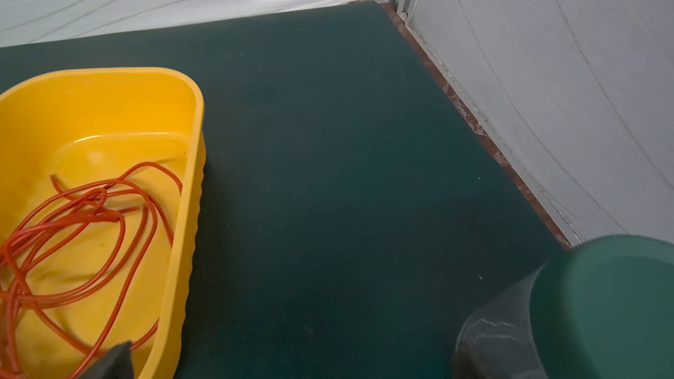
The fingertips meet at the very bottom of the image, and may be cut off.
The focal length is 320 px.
Question: How far away along the pointing direction is the yellow bin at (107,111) from the gripper fingertips?
(A) 0.762 m
(B) 0.215 m
(C) 0.405 m
(D) 0.114 m
Answer: B

Question: Relative to my gripper, is the yellow bin on the left or the right?
(A) right
(B) left
Answer: B

